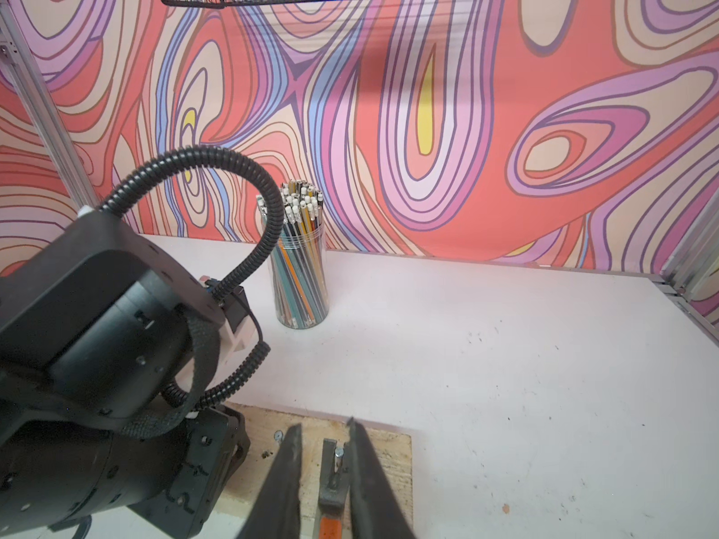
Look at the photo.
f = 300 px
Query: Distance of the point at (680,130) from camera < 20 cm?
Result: no
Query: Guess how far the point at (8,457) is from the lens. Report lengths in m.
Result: The estimated depth of the point at (8,457) from the camera is 0.102 m.
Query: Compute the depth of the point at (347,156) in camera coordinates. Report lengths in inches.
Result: Relative to the camera, the point at (347,156) sits at a depth of 22.0 in.
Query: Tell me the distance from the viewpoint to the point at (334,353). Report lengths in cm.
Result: The point at (334,353) lies at roughly 41.3 cm from the camera.
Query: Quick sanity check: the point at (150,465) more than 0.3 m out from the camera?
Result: no
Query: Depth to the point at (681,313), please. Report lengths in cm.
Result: The point at (681,313) lies at roughly 50.2 cm from the camera.
